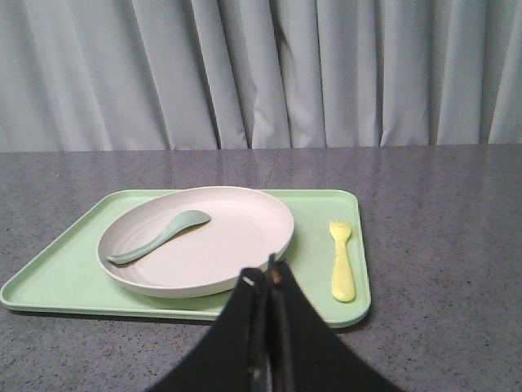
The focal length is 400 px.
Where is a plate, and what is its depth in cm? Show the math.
Position in the image: (200, 263)
Endpoints: (102, 268), (292, 215)
Apparent size = √((292 − 102)² + (268 − 215)²) = 197 px
Actual size ≈ 21.7 cm
Distance from the camera = focal length × actual size / apparent size = 400 × 21.7 / 197 = 44.1 cm
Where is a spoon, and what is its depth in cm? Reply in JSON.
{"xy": [189, 218], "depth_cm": 52.0}
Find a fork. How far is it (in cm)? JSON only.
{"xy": [343, 285], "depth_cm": 39.2}
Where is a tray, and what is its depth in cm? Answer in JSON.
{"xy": [64, 281], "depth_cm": 44.7}
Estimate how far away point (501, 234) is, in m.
0.465
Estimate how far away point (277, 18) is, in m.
0.728
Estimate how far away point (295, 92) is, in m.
0.769
